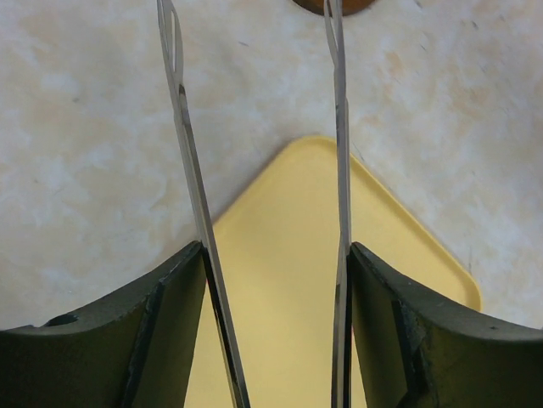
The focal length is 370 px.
Is the yellow tray located at (291, 281) in excess of 50 cm from the lens? Format: JSON
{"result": false}
How far back from the lens is pixel (282, 323)? In centimetres, please. Format: JSON
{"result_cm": 28.4}
Estimate the camera's range to pixel (496, 39). In centimetres, please. Format: JSON
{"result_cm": 32.5}
Which is nearer in depth, pixel (184, 249) or pixel (416, 87)? Format: JSON
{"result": "pixel (184, 249)"}
Depth reading at pixel (314, 36)? In centimetres, please. Format: JSON
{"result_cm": 29.4}
I'd like to know the distance between pixel (282, 323) and the yellow tray located at (291, 281). In centimetres, please. Format: JSON
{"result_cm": 3.3}
Looking at this photo, what's the depth of pixel (238, 94)? In centimetres, please. Format: JSON
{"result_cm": 28.2}
